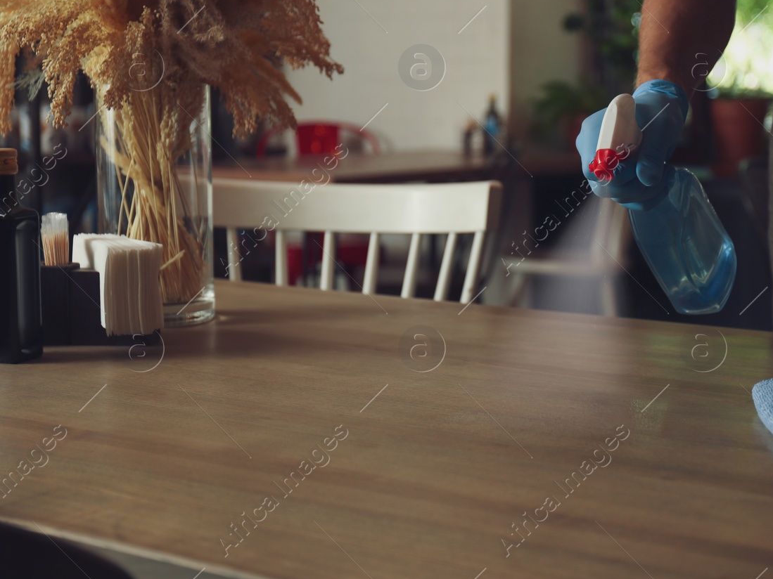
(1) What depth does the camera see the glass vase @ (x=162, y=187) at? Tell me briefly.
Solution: Somewhere near 2.0 m.
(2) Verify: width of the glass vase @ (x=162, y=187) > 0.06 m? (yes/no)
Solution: Yes.
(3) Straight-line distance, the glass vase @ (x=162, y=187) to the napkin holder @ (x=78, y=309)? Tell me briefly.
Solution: Estimated: 0.2 m.
